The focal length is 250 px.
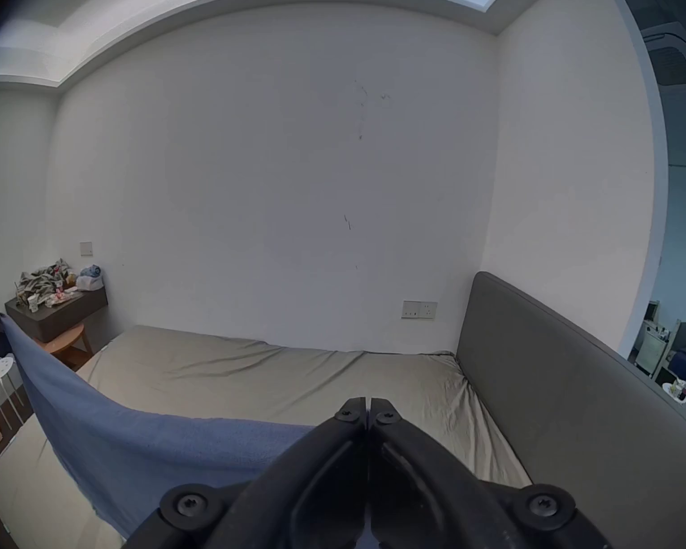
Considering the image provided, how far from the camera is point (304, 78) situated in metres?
0.96

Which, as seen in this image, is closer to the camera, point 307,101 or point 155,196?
point 307,101

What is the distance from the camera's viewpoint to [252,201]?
3.698 ft

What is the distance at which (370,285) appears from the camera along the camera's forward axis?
1216mm

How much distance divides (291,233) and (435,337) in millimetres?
916

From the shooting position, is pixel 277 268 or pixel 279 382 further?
pixel 277 268

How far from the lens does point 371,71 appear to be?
94.7cm

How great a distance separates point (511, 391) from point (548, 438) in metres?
0.26

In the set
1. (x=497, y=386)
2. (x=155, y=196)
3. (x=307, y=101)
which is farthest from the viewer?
(x=155, y=196)

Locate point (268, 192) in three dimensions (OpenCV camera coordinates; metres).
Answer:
(-0.346, -0.379, 1.116)

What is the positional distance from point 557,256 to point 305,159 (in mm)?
1074

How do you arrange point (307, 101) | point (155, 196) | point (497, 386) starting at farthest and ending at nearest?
point (155, 196)
point (307, 101)
point (497, 386)

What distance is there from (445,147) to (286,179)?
74.4cm

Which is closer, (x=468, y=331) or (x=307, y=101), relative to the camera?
(x=307, y=101)

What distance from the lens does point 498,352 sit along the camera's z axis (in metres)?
0.85

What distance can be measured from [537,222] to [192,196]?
1530 mm

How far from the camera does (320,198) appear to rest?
112.0 cm

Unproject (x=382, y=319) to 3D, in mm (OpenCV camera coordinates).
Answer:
(198, 226, 1261)

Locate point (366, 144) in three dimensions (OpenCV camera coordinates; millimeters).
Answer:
(93, -581, 1048)

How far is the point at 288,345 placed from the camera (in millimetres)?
1315

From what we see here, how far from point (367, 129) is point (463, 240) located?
0.69 metres

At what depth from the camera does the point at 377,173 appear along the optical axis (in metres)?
1.08

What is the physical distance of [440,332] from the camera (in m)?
1.27
